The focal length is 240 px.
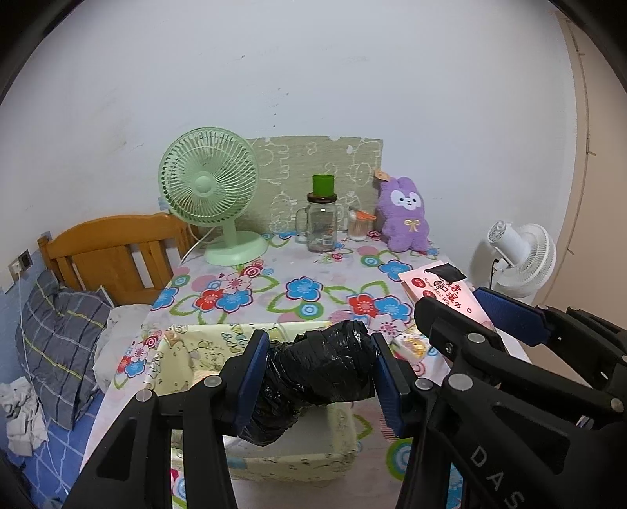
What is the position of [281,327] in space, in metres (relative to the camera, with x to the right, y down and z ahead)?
(-0.038, 0.058, 0.255)

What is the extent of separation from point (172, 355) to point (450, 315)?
0.273m

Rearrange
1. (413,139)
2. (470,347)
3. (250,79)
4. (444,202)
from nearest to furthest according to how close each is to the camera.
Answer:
1. (470,347)
2. (250,79)
3. (413,139)
4. (444,202)

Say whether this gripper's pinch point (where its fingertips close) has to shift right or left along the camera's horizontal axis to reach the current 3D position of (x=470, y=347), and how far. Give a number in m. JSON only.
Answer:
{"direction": "right", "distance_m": 0.051}

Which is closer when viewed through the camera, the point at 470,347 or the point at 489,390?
the point at 489,390

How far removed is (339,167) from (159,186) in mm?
469

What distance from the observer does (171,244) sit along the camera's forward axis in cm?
69.2

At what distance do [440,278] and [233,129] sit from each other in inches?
25.39

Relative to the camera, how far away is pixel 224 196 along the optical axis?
1.418 feet

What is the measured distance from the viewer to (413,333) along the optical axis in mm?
336

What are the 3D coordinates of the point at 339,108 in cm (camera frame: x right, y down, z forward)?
(6.3, -44.5, 53.6)

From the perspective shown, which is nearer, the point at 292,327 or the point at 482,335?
the point at 482,335

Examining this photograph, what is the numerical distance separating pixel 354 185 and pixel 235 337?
56.2 cm

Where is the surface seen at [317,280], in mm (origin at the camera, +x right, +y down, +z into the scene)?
(3, 14, 500)

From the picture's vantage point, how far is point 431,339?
9.4 centimetres

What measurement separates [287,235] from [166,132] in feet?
1.623

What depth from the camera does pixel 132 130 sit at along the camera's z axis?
47.6 centimetres

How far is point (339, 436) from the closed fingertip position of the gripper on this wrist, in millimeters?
107

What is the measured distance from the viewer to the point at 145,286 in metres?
0.765

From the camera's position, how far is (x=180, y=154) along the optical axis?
36.9cm

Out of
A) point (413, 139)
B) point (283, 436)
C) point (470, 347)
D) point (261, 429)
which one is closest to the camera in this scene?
point (470, 347)

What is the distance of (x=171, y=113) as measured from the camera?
481mm

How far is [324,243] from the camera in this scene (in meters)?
0.592

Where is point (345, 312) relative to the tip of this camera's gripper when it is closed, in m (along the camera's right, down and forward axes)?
(0.052, 0.032, 0.287)

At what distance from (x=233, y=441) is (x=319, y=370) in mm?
211

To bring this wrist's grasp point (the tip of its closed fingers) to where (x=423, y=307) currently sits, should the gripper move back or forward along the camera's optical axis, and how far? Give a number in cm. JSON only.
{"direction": "back", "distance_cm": 2.1}
